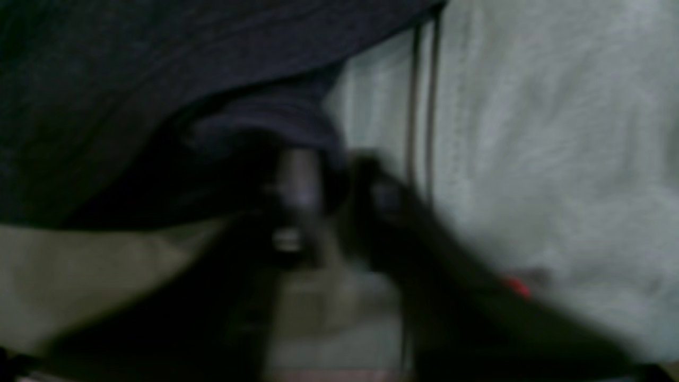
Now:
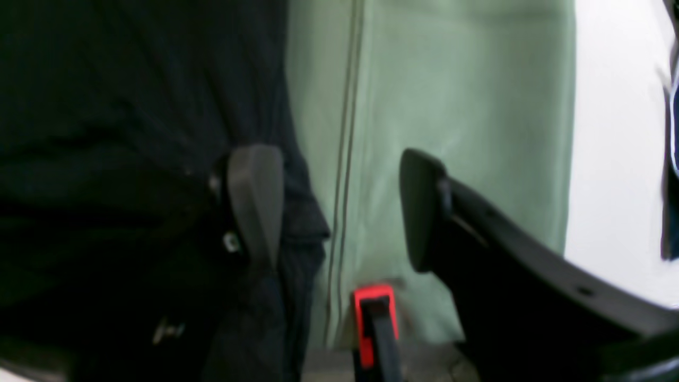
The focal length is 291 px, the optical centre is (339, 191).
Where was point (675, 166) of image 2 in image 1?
out of view
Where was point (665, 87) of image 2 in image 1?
out of view
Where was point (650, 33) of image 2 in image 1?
out of view
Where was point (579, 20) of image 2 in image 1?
out of view
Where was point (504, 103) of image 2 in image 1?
out of view
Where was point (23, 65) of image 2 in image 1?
out of view
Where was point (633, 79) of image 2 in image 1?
out of view
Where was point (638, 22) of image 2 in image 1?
out of view
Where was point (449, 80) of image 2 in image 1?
out of view
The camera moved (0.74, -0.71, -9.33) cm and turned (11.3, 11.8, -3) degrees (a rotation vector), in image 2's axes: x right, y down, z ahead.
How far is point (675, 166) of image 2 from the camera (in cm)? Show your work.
Match in image 1: out of view, so can't triangulate
Estimated depth: about 24.2 cm
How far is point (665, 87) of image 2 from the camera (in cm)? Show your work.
Match in image 1: out of view, so can't triangulate
Estimated depth: about 24.2 cm
